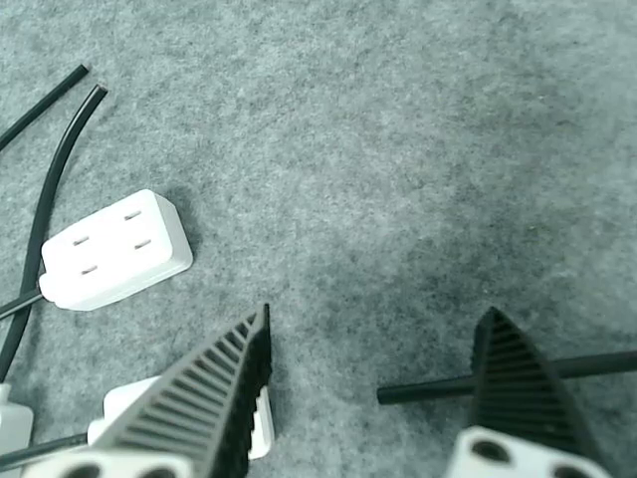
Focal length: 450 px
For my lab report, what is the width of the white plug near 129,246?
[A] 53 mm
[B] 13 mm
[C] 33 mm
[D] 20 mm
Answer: [C]
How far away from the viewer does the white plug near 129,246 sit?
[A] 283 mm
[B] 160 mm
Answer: [B]
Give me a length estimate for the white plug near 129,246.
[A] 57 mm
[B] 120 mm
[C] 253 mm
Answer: [A]
